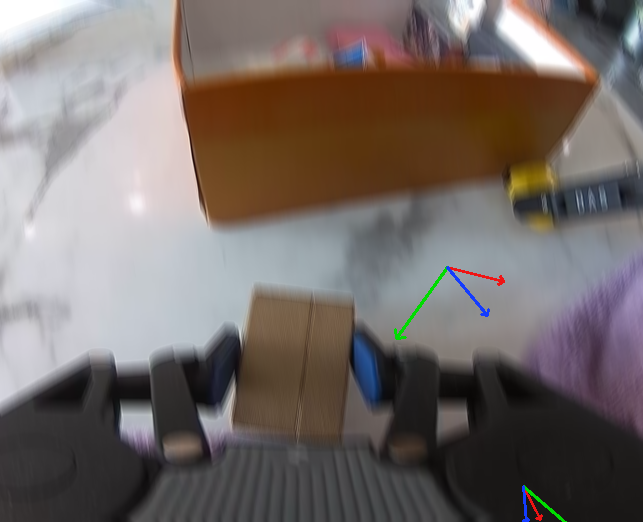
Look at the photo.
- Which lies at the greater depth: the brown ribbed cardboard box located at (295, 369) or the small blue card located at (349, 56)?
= small blue card
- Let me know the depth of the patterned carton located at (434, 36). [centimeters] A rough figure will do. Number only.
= 32
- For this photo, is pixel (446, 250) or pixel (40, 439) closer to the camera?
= pixel (40, 439)
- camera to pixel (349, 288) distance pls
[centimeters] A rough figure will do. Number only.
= 24
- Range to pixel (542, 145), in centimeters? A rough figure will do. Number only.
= 27
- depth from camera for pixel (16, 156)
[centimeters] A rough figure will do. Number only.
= 26
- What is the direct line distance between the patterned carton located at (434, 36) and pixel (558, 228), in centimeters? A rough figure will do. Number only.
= 22
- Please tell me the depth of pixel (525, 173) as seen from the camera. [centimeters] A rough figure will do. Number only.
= 27
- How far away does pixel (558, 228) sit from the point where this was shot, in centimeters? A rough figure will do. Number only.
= 28
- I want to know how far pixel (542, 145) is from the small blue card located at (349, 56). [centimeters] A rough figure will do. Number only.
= 17
